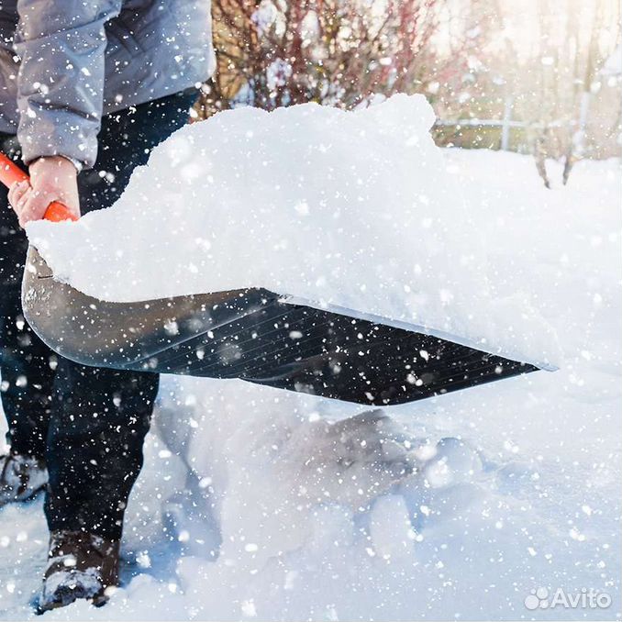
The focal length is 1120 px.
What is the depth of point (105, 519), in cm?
203.0
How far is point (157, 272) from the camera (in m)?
1.632
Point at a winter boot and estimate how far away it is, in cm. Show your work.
Position in the image: (79, 570)
Endpoints: (38, 605), (117, 540)
Size in pixels = √((117 − 38)² + (605 − 540)²) = 102 px
True size ≈ 18.0 cm
Depth = focal length × true size ÷ size in pixels = 1120 × 18.0 ÷ 102 = 197.6 cm
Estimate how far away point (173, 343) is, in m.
1.685
